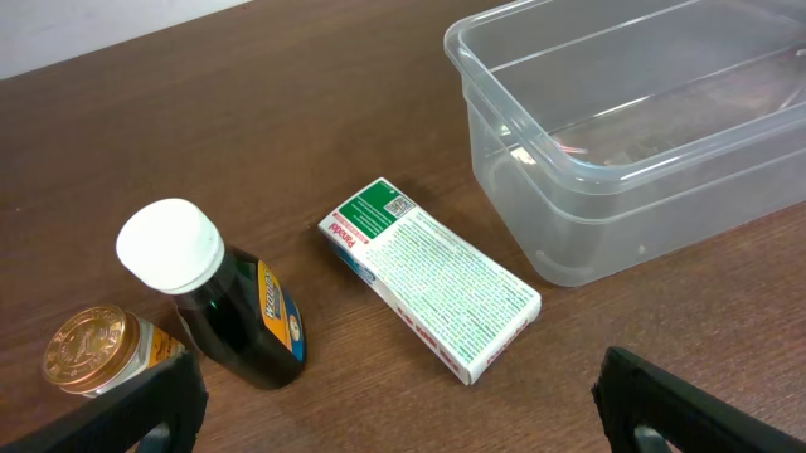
(1) If the camera rolled a half turn around its lens axis, which side of the image would the container near (x=107, y=345) be on, left or right?
Solution: Right.
(2) Panning which way, left or right, would carry the white cap near (x=169, y=238) out of view before it ever reaches the centre?
Solution: Right.
(3) With the camera held level facing south, which way from centre lies the bottle near (x=239, y=313), west or east?
Solution: East.
